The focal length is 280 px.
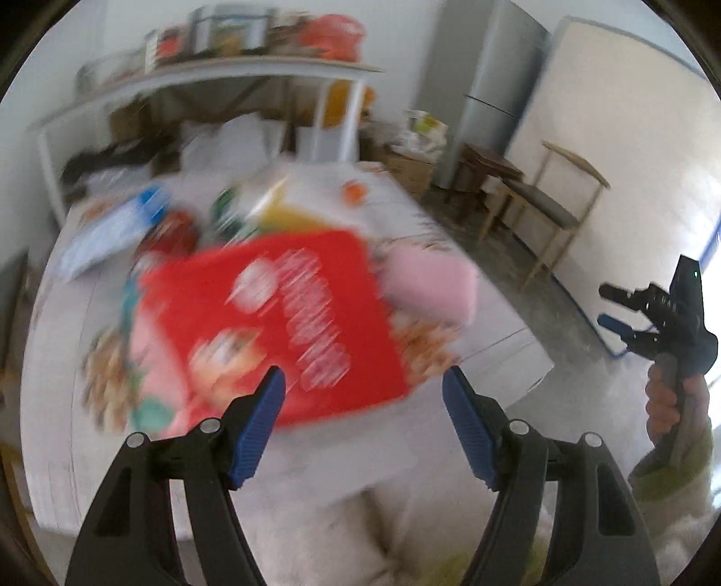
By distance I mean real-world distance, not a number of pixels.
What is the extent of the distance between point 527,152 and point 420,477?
194.3 centimetres

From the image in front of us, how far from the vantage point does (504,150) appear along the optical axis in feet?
5.259

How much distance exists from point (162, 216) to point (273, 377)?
0.745 feet

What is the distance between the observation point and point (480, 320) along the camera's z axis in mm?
296

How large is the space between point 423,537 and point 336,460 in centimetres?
11.8

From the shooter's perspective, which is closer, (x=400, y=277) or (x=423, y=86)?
(x=400, y=277)

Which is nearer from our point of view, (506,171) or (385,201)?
(385,201)

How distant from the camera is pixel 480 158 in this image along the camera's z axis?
1.241m

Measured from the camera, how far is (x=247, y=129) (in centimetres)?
105.0

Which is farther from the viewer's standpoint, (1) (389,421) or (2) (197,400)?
(1) (389,421)

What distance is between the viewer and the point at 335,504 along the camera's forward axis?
182 mm

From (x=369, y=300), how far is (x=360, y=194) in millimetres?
161

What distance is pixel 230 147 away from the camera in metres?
1.033

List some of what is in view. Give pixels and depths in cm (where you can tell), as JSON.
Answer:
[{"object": "wooden chair", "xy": [547, 212], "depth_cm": 95.8}, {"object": "white shelf", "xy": [203, 76]}, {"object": "cloth-covered table", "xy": [495, 325], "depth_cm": 29.6}, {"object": "dark stool", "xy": [489, 166], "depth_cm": 123.0}, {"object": "flat glossy red snack packet", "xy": [279, 325], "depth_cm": 17.1}, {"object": "tall grey cabinet", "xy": [477, 90], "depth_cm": 125.6}]

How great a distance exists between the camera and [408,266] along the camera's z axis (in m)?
0.287

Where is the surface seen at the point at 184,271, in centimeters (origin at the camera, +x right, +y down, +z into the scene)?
(-13.5, -2.4, 18.1)

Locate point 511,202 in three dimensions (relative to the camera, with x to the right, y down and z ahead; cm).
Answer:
(97.8, -64.9, 151.0)

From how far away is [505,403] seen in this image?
0.225 metres
